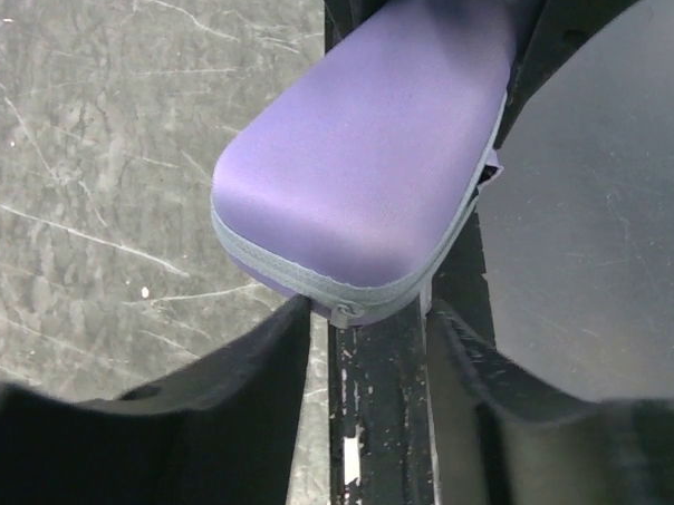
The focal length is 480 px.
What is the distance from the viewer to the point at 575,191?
39.8 centimetres

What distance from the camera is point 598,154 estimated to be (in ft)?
1.348

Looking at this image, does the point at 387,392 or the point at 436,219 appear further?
the point at 387,392

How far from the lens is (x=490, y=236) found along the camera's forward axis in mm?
382

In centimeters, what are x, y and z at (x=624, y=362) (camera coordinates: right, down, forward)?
(22.1, 8.5, 34.8)

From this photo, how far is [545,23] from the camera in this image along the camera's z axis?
13.4 centimetres

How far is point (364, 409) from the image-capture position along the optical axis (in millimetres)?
341

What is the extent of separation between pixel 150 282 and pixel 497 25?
306 millimetres

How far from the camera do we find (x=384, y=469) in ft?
1.076

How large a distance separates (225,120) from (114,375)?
21.9 centimetres

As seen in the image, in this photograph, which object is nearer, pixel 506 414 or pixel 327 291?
pixel 506 414

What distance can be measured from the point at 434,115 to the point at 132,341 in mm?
300

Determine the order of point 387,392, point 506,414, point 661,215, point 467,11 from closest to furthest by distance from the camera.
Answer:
point 506,414 < point 467,11 < point 387,392 < point 661,215

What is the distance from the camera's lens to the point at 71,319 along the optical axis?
0.365m

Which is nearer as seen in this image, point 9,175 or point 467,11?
point 467,11

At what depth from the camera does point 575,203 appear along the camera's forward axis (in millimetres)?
394

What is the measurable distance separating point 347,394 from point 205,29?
350 mm

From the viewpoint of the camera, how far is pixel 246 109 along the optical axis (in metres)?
0.426

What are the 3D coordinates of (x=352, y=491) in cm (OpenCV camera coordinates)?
(1.1, 16.1, 32.4)

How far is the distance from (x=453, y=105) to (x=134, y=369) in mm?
303

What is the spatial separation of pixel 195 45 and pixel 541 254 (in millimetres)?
357

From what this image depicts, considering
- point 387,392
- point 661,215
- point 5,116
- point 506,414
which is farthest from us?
point 5,116

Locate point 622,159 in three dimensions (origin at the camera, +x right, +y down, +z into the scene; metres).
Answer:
(0.259, -0.084, 0.410)
